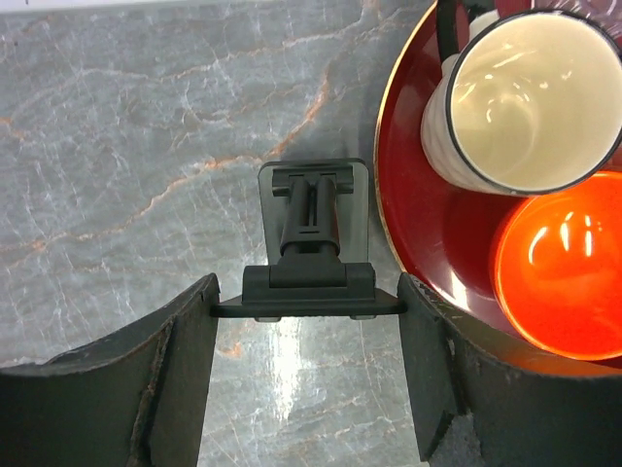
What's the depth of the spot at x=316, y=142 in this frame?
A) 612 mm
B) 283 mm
B) 283 mm
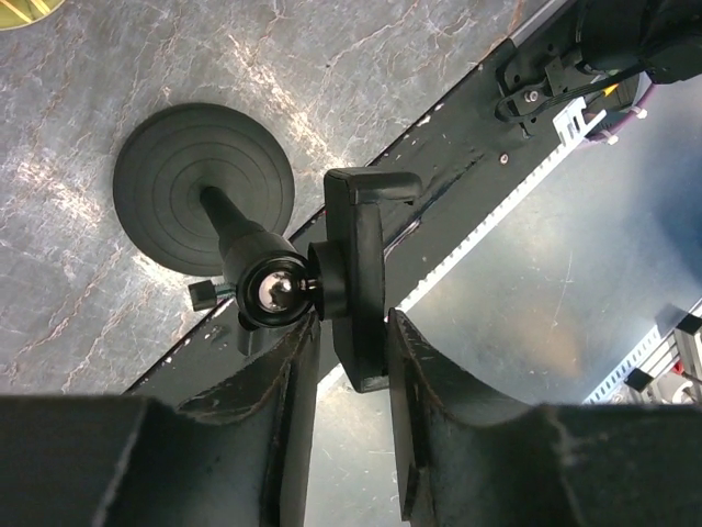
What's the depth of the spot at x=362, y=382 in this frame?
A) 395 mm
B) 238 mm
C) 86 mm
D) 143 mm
D) 143 mm
